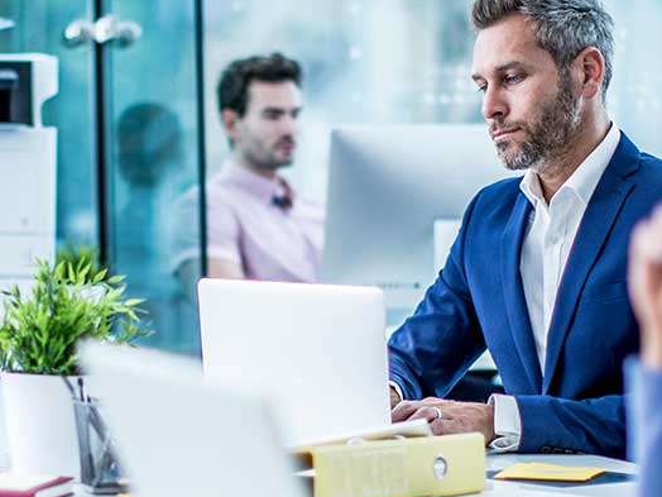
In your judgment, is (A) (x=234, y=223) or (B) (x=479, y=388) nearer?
(B) (x=479, y=388)

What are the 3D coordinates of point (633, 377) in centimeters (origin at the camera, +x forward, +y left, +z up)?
(131, -24, -10)

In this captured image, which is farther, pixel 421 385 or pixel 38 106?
pixel 38 106

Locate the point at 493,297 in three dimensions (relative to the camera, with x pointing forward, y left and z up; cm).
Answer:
(279, -28, -9)

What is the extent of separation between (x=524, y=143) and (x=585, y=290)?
344 millimetres

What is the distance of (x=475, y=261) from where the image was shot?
9.30 ft

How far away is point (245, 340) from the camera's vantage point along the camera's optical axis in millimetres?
2136

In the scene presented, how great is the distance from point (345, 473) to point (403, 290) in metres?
1.29

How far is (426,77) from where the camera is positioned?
580 centimetres

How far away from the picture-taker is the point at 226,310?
2148 millimetres

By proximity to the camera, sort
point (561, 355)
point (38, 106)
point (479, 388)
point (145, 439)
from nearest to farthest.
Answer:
point (145, 439)
point (561, 355)
point (479, 388)
point (38, 106)

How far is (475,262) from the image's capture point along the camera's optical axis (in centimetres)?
284

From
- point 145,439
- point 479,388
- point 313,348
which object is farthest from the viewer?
point 479,388

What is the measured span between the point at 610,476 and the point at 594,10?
3.44 ft

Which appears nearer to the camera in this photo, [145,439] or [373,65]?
[145,439]

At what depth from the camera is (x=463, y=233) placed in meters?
2.89

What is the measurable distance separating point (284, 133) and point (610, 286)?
2.67m

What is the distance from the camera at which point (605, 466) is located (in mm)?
2292

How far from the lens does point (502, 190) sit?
2870mm

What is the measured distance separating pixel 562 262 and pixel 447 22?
3.17 meters

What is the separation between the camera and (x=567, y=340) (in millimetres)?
2602

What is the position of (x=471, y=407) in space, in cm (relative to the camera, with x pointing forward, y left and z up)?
(240, -21, -24)

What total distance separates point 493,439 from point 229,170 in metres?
2.84
